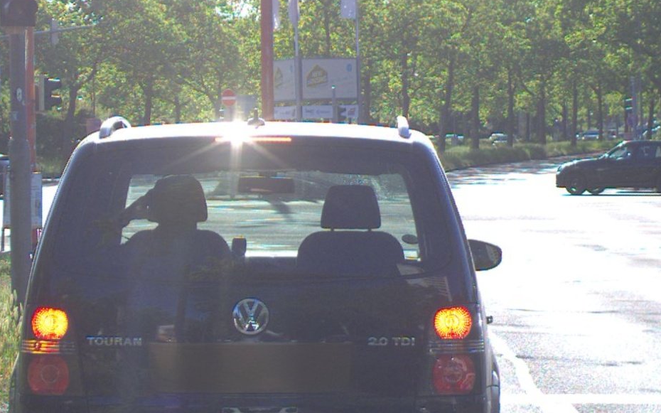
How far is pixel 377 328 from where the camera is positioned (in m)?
7.93

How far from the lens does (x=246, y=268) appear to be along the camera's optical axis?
9.88 meters

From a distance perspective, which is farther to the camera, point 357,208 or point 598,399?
point 598,399

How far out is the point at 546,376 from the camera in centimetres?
1680

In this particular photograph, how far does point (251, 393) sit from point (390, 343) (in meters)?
0.49

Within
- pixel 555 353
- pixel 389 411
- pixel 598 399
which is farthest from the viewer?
pixel 555 353

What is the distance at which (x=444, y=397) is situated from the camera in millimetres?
8042

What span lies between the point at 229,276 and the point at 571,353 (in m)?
9.26

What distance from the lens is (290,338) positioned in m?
7.97

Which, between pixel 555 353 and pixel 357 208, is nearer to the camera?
pixel 357 208

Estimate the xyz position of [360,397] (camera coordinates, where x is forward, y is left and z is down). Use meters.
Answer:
(7.96, -0.10, 0.62)

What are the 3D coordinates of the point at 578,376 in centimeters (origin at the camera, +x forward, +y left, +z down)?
(1670, -170, 116)

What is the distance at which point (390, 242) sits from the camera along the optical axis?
8.04m

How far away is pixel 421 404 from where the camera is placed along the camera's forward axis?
798cm

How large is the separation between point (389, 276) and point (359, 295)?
132mm

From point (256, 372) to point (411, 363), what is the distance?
0.51 m

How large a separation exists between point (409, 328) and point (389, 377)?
183 mm

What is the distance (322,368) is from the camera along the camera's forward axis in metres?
8.10

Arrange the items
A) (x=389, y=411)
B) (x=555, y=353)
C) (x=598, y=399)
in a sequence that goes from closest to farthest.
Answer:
(x=389, y=411)
(x=598, y=399)
(x=555, y=353)

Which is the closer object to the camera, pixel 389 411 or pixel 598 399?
pixel 389 411

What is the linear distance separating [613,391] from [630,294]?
1182 cm

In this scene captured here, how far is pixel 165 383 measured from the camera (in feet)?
26.4

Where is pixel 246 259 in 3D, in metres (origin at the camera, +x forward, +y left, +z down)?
(9.85, 0.34, 0.21)
